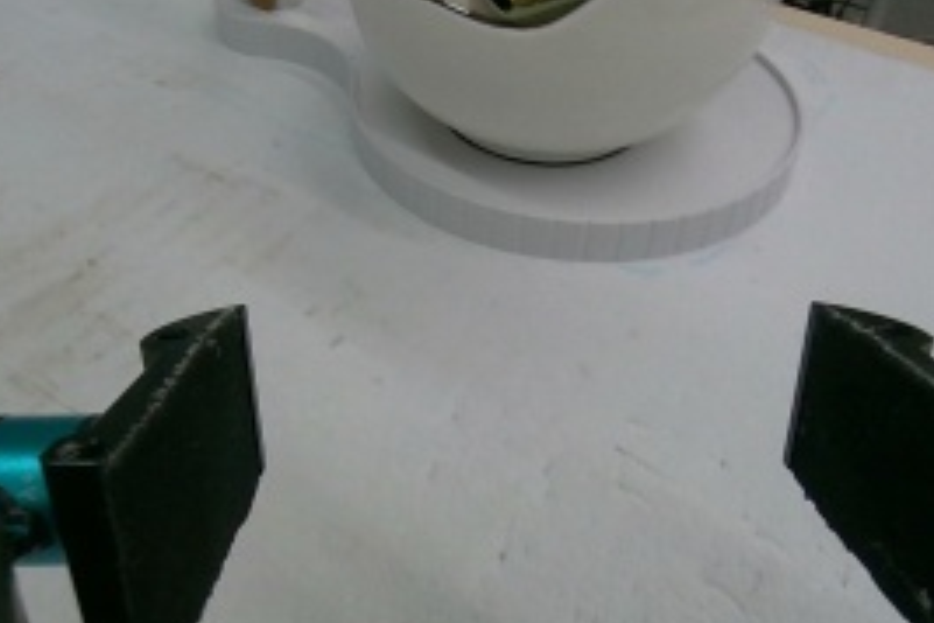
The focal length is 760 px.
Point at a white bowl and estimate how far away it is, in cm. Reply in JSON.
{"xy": [564, 89], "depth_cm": 20.7}
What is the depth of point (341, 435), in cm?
19.2
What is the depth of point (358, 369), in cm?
20.7
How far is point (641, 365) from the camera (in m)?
0.213
